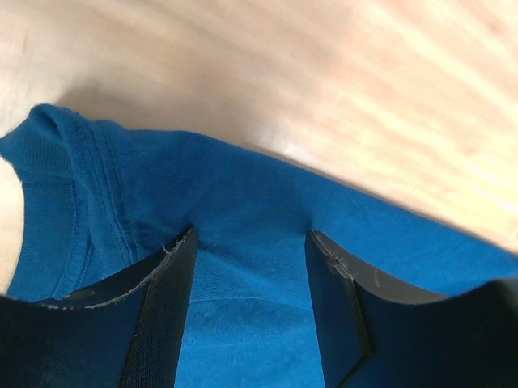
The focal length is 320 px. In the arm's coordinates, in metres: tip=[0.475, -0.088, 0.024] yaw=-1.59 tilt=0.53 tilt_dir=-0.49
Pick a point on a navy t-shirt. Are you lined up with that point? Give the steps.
Navy t-shirt: pixel (244, 186)
Where the gripper would land: (248, 226)
Gap right in the picture ~ -0.002 m
Gap up in the picture ~ 0.022 m
Picture right, in the arm's axes = (cos(yaw), sin(yaw)) = (cos(-1.59), sin(-1.59)) = (-0.019, -1.000)
Picture up, in the arm's axes = (-sin(yaw), cos(yaw)) = (1.000, -0.019)
Move = gap right * picture right + gap up * picture up = -0.002 * (-0.019, -1.000) + 0.022 * (1.000, -0.019) = (0.022, 0.002) m
New position = tip + move = (0.475, -0.088) + (0.022, 0.002) = (0.497, -0.086) m
Distance to move = sqrt(0.022**2 + 0.002**2) = 0.022 m
Lined up (within 0.02 m)? 0.022 >= 0.02, so no
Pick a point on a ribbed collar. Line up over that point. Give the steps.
Ribbed collar: pixel (65, 162)
Where the gripper would land: (248, 226)
Gap right in the picture ~ -0.072 m
Gap up in the picture ~ 0.041 m
Picture right, in the arm's axes = (cos(yaw), sin(yaw)) = (cos(-1.59), sin(-1.59)) = (-0.019, -1.000)
Picture up, in the arm's axes = (-sin(yaw), cos(yaw)) = (1.000, -0.019)
Move = gap right * picture right + gap up * picture up = -0.072 * (-0.019, -1.000) + 0.041 * (1.000, -0.019) = (0.042, 0.071) m
New position = tip + move = (0.475, -0.088) + (0.042, 0.071) = (0.517, -0.017) m
Distance to move = sqrt(0.042**2 + 0.071**2) = 0.082 m
Lined up already (within 0.02 m)? 0.082 >= 0.02, so no
